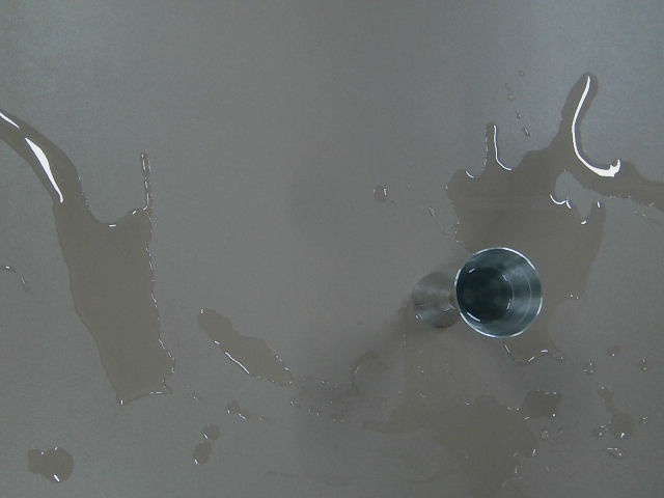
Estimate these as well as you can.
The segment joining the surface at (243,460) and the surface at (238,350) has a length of 7.8cm.
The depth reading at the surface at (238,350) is 35.6cm.
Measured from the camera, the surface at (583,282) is 37.5cm away.
